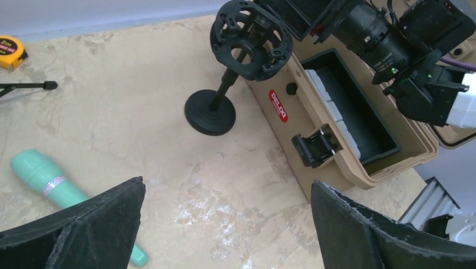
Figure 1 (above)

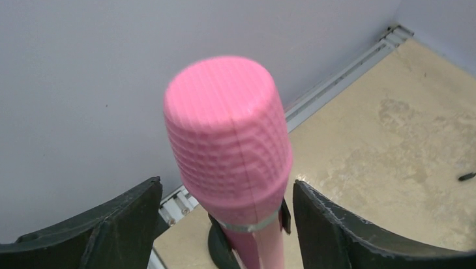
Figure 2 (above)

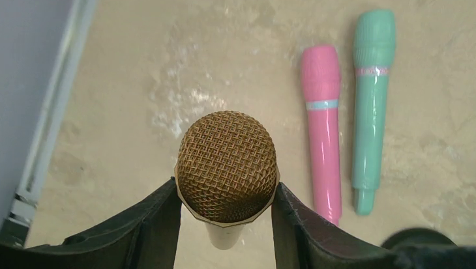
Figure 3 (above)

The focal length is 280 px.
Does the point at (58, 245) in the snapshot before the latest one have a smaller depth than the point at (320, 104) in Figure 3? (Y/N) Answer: Y.
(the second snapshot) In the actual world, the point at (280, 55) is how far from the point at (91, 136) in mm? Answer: 302 mm.
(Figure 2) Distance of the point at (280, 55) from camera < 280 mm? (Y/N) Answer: N.
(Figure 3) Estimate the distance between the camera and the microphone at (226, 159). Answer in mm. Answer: 114 mm.
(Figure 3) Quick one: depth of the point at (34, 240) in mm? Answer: 395 mm.
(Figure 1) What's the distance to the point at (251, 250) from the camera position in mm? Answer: 482 mm.
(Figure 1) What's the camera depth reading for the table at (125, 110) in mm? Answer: 532 mm.
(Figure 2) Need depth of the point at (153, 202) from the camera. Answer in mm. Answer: 131 mm.
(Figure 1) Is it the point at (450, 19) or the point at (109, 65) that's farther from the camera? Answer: The point at (109, 65).
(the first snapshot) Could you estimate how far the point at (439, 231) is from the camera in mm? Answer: 474 mm.
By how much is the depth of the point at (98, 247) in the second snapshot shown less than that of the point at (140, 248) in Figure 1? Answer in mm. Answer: 323 mm.
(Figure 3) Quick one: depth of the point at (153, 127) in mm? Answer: 369 mm.
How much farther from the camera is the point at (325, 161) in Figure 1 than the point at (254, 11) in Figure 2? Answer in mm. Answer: 119 mm.
